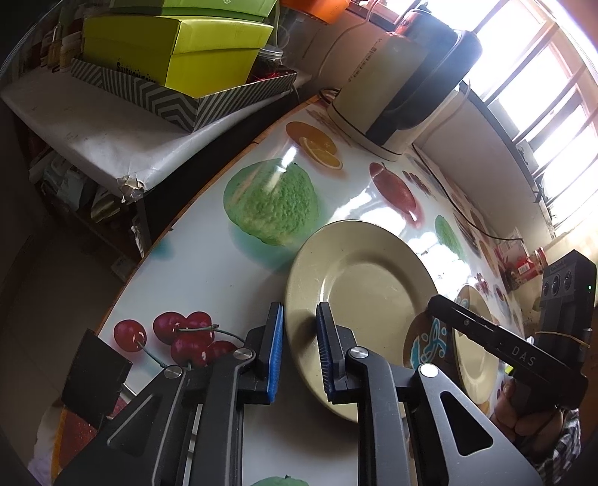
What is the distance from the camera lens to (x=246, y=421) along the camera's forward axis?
0.095 m

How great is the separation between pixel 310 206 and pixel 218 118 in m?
0.134

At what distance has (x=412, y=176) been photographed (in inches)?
13.22

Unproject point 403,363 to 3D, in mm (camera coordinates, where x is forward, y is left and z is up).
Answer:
(142, -78, -82)

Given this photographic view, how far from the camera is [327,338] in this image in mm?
91

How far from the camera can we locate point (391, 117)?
247mm

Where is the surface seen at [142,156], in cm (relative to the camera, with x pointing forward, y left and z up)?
(14.0, 12.2, 7.5)

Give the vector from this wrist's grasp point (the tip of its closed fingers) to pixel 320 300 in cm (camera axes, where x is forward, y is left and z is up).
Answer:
(0.7, -1.4, 0.5)

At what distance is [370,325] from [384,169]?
0.739 feet

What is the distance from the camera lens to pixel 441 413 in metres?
0.044

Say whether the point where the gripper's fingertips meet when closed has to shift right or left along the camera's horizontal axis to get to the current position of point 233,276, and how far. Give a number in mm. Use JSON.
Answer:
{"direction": "left", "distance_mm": 37}

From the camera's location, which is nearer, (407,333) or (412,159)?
(407,333)

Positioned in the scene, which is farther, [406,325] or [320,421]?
[406,325]

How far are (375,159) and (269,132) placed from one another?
160 mm

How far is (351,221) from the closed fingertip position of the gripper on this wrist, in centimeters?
7.9

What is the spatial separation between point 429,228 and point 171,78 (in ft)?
1.125

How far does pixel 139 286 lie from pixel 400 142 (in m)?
0.348

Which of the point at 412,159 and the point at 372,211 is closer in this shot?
the point at 372,211

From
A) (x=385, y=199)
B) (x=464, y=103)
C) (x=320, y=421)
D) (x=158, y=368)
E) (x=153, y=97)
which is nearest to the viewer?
(x=158, y=368)

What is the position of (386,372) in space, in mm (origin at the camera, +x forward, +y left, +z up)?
(67, -30, -41)

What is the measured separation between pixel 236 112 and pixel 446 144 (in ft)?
1.667

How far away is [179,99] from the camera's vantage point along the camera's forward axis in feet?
0.479

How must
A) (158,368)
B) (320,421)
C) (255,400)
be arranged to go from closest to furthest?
1. (255,400)
2. (158,368)
3. (320,421)

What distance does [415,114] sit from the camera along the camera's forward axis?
19.4 centimetres

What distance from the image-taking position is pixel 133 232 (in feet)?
1.154

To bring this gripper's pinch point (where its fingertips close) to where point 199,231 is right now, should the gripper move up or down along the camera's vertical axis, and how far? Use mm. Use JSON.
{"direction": "up", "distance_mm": 47}

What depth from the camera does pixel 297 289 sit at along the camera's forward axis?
0.419 feet
